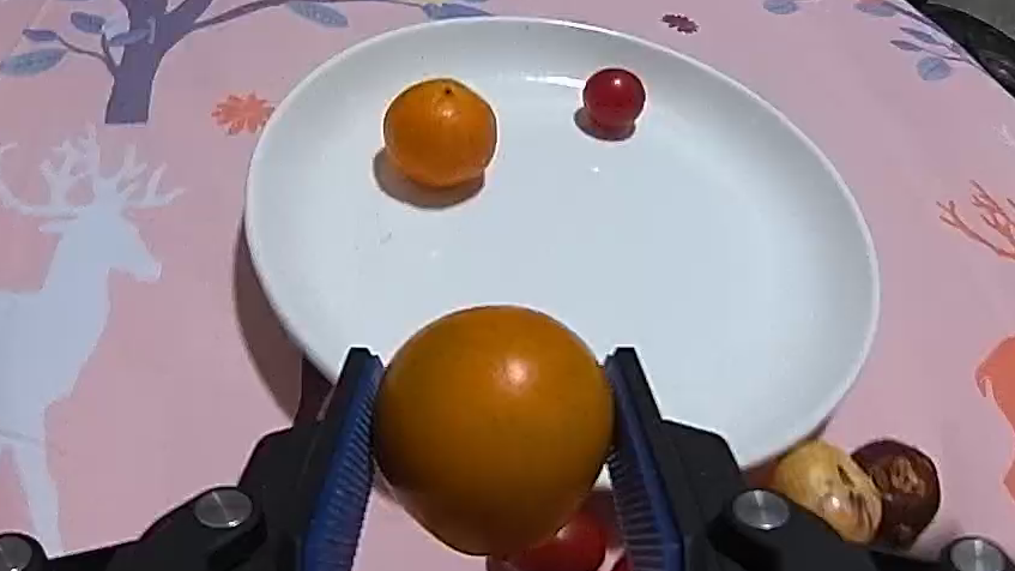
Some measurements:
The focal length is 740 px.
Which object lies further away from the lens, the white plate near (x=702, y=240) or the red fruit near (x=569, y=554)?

The white plate.

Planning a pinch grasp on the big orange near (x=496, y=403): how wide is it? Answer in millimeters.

36 millimeters.

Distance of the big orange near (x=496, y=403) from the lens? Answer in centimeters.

10 centimeters.

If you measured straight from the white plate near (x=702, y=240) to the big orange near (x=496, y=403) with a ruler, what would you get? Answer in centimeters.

24 centimeters.

